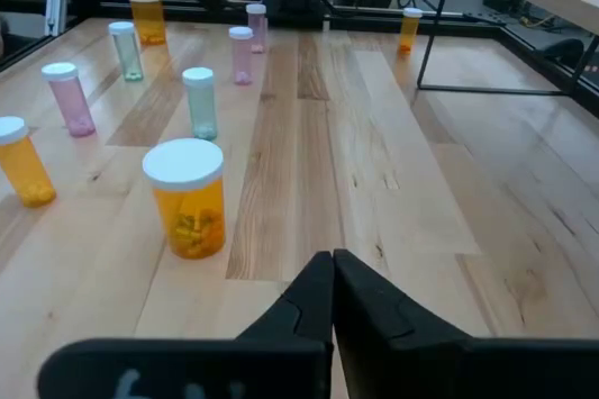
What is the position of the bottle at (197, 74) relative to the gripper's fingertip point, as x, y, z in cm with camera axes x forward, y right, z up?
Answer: 20.2, -9.8, 12.9
